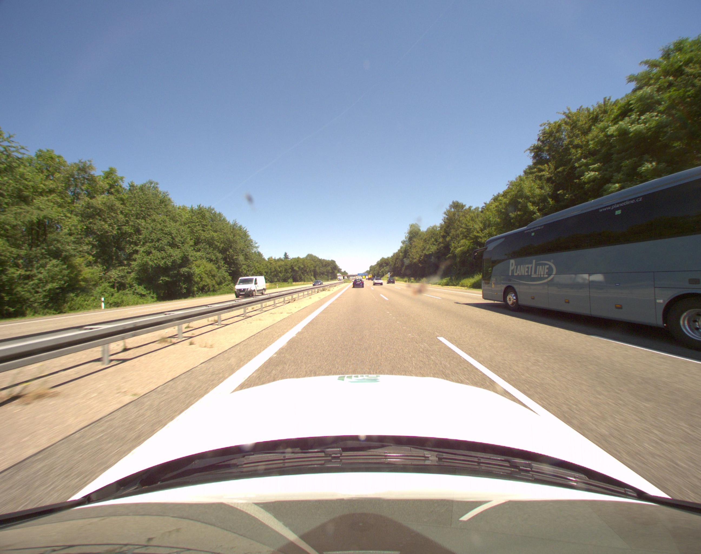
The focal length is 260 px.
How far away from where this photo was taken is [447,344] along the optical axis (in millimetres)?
5984

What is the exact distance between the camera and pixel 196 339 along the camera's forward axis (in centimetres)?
686

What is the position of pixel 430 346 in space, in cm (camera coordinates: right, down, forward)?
(169, 157, 587)

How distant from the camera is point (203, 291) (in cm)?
4547

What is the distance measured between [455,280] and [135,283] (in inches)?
1748

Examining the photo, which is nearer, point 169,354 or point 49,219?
point 169,354

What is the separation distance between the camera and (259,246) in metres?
71.8

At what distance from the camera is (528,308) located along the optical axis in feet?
33.0

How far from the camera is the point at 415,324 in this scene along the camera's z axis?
28.3 feet

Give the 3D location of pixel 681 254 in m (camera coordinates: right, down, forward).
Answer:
(6.50, -0.40, 5.23)

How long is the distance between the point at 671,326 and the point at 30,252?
127 feet

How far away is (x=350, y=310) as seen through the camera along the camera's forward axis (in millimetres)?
12774

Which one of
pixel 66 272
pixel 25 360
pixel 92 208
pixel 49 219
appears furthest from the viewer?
pixel 92 208

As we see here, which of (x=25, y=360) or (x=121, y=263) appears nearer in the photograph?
(x=25, y=360)

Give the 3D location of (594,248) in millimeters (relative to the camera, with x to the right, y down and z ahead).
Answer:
(6479, -716, 7117)

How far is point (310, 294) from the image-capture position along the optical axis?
1028 inches

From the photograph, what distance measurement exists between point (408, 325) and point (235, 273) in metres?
58.1

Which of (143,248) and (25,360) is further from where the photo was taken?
(143,248)

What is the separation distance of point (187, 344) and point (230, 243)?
55957mm

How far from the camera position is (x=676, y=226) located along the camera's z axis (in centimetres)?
544

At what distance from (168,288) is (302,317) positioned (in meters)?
38.4

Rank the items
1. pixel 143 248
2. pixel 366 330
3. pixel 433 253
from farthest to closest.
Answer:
pixel 433 253
pixel 143 248
pixel 366 330

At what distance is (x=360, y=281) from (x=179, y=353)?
3429cm
